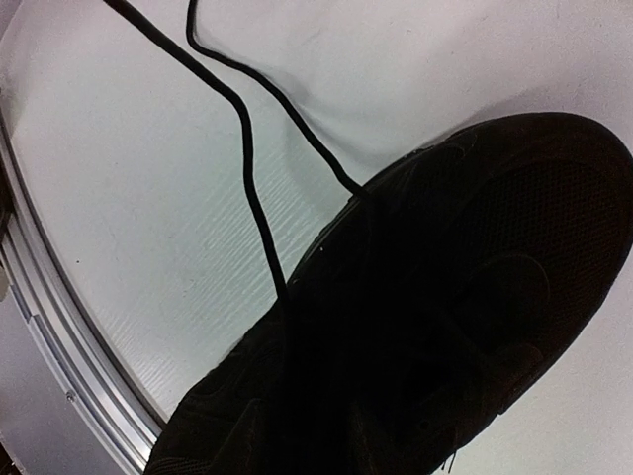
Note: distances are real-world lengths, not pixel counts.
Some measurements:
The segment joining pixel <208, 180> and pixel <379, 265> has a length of 121 mm.
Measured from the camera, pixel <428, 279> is 95 mm away.
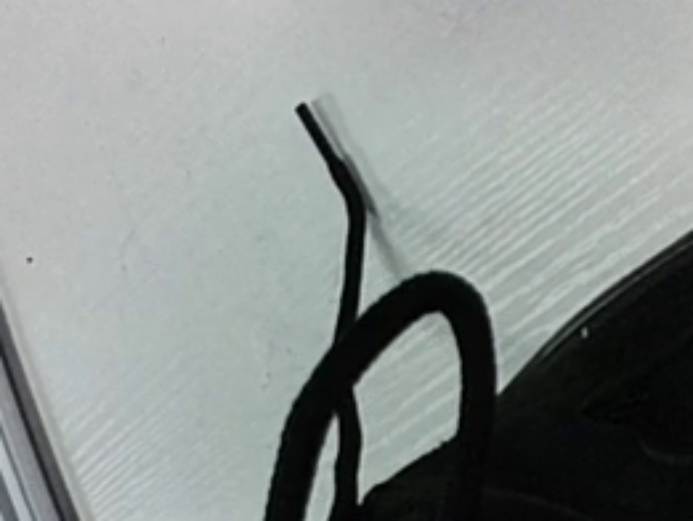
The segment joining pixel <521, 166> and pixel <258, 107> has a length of 78 mm.
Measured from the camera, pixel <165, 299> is 257 mm away.
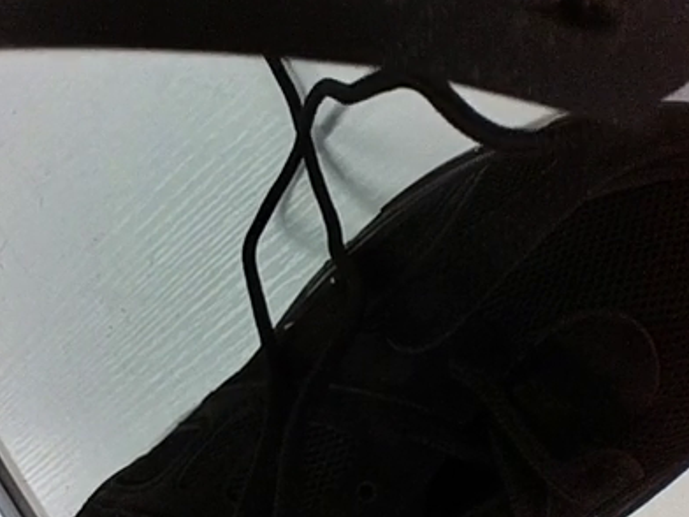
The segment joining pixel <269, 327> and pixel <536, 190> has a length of 108 mm.
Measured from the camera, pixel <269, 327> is 204 mm away.
